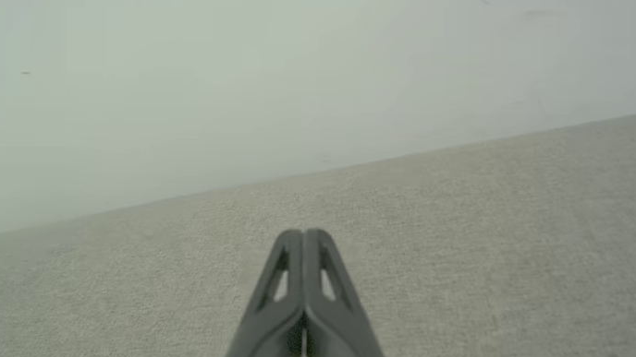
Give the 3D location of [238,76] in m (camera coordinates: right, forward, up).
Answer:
(-0.103, 0.592, 0.132)

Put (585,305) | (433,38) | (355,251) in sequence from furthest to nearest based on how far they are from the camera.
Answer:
(433,38) > (355,251) > (585,305)

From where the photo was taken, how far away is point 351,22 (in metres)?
0.550

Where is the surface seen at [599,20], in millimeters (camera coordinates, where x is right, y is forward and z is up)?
(311, 519, 174)

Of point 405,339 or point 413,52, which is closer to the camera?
point 405,339

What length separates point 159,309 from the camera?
0.307 metres

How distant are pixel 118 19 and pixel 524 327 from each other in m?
0.573

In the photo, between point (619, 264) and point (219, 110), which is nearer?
point (619, 264)

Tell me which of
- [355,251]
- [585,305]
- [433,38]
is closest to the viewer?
[585,305]

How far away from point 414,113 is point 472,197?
269mm

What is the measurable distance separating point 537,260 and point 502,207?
2.50 inches

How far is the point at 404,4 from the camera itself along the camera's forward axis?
535mm

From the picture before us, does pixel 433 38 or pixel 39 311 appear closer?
pixel 39 311

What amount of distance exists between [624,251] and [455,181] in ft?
0.449

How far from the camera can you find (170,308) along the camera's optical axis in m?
0.306

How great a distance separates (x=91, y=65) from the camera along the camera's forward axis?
0.607 metres

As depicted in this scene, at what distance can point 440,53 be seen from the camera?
554 millimetres

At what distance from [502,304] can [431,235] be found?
7.9 cm

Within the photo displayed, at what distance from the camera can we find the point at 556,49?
1.763 ft

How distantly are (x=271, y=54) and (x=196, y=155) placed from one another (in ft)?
0.602

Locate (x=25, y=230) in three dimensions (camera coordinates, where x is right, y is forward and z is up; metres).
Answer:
(-0.371, 0.548, -0.065)

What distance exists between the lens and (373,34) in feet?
1.813

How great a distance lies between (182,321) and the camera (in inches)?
11.41
